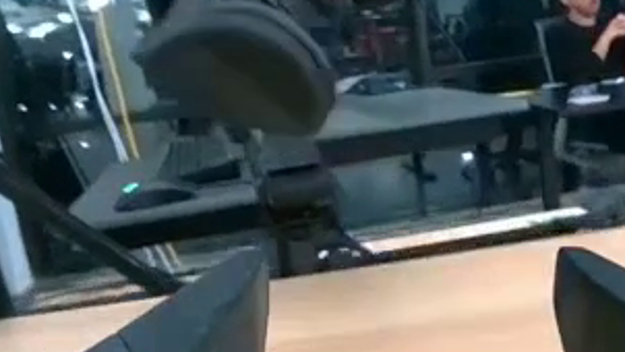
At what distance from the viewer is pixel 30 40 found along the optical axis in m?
3.840

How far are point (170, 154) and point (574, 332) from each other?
145.3cm

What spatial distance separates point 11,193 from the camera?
0.767m

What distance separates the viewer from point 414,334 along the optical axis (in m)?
0.310

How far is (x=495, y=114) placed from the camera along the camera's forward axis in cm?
114.7

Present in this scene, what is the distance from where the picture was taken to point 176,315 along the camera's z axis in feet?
0.269

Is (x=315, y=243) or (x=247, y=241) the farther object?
(x=247, y=241)

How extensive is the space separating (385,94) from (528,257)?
46.50 inches

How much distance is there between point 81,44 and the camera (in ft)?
12.670

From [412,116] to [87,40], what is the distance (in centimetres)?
308.0

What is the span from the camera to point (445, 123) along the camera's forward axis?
114.3cm

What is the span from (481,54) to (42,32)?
2466 millimetres

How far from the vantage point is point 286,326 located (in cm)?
34.1

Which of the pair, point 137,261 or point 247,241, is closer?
point 137,261

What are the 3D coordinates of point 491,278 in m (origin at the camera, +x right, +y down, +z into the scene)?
(0.099, 0.056, 0.366)

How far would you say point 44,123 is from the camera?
3.929 m

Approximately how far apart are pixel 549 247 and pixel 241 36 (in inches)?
9.22

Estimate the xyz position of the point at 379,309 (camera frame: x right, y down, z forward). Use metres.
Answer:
(0.035, 0.068, 0.344)

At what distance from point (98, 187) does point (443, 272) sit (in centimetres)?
109.2

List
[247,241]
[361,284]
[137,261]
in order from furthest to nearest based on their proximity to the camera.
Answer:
[247,241] → [137,261] → [361,284]

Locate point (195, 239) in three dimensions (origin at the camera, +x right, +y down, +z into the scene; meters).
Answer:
(-0.191, 0.104, 1.131)

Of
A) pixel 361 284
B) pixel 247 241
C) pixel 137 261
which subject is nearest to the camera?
pixel 361 284
